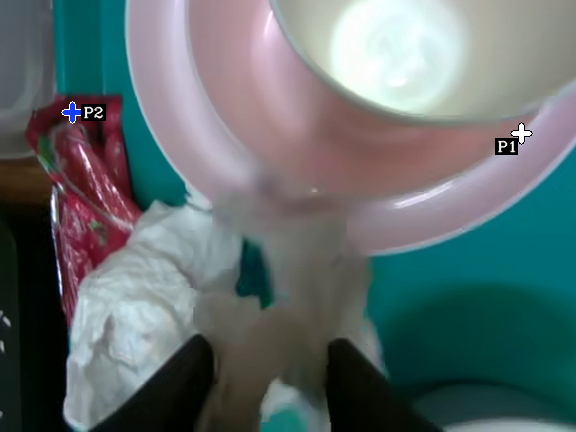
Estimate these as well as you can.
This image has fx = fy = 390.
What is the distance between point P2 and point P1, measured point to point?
7.2 inches

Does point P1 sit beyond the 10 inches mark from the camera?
Nope

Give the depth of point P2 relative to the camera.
6.5 inches

